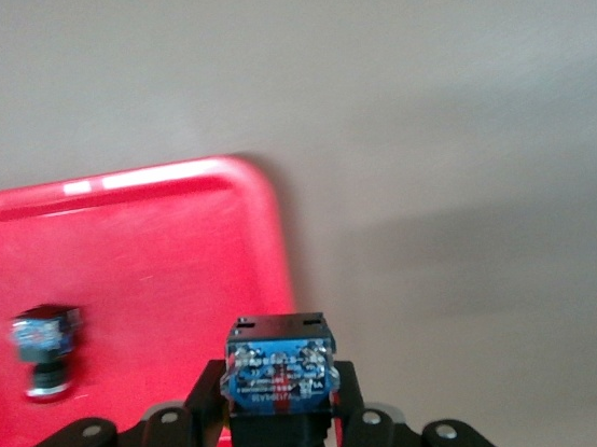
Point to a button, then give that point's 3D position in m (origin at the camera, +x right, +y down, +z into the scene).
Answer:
(281, 365), at (-0.005, 0.044, 0.127)

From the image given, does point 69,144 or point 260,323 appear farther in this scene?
point 69,144

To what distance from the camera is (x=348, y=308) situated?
1.064 feet

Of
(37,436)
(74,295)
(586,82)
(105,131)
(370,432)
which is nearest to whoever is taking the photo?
(370,432)

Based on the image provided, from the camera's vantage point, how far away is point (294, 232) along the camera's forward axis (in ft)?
1.03

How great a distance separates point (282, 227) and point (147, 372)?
0.572 feet

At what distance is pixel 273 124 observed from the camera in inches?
11.78

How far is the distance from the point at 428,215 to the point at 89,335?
0.959ft

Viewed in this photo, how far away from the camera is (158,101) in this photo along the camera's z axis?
30.3 centimetres

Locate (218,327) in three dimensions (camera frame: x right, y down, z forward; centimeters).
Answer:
(-6.5, 8.5, 33.6)

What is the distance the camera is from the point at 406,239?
0.31 metres

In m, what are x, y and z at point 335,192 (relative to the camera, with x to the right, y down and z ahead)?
(0.027, -0.022, 0.306)

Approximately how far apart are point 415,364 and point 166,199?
0.23m

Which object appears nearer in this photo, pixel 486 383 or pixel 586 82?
pixel 586 82

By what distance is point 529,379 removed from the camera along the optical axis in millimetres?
324

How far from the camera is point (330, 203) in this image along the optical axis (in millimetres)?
308

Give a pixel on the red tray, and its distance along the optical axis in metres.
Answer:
(174,259), 0.327 metres

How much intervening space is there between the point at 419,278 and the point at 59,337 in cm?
28.4

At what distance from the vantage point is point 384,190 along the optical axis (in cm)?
30.2
